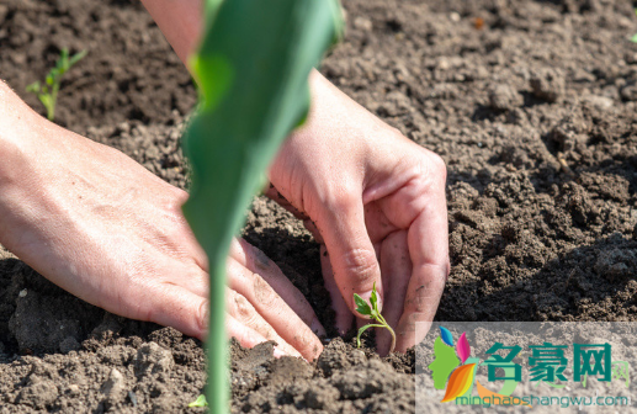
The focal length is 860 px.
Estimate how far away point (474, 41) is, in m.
0.757
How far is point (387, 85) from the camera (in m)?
0.703
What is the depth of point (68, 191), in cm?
49.5
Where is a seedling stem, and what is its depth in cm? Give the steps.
Position in the image: (373, 316)
Opposite edges: (355, 293), (389, 353)
Apparent span = √((389 - 355)² + (353 - 293)²) = 69 px
True span ≈ 3.8 cm
Depth = focal length · true span / apparent span = 860 · 3.8 / 69 = 47.4 cm
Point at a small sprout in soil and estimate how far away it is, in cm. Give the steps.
Position in the image: (54, 81)
Opposite edges: (42, 102), (81, 51)
Apparent span = √((81 - 42)² + (102 - 51)²) = 64 px
True span ≈ 5.1 cm
Depth = focal length · true span / apparent span = 860 · 5.1 / 64 = 68.5 cm
